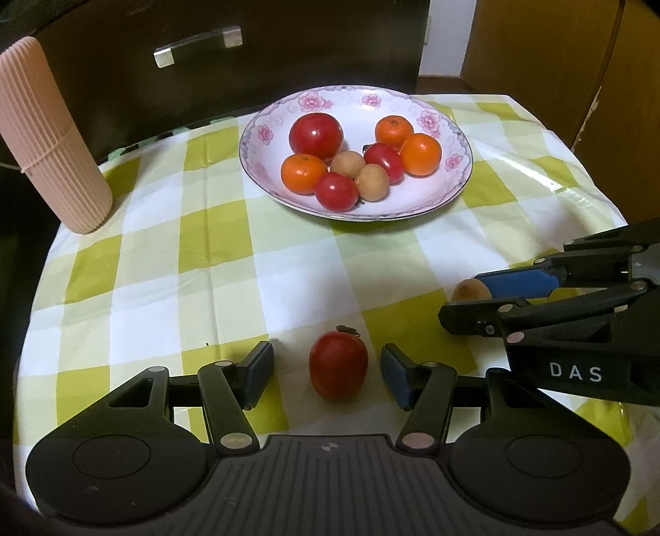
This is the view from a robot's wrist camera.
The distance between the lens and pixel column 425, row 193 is 8.6 inches.
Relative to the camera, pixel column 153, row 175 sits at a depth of 10.0 inches.
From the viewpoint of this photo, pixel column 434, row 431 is 2.5 inches away.
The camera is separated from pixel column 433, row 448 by 2.3 inches.
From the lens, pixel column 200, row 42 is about 8.6 inches away.
